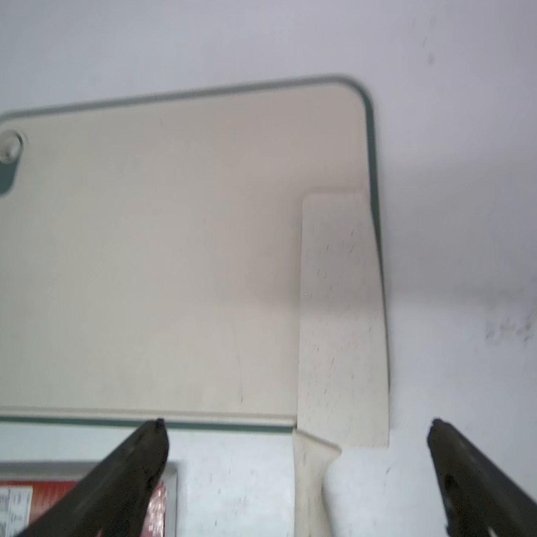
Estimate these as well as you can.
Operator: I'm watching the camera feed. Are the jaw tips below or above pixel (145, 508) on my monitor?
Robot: Above
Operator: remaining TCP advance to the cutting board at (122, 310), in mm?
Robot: 153mm
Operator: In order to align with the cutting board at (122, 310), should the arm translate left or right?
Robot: Left
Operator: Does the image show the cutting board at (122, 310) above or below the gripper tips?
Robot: Above
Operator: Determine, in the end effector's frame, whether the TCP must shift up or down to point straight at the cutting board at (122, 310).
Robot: Down
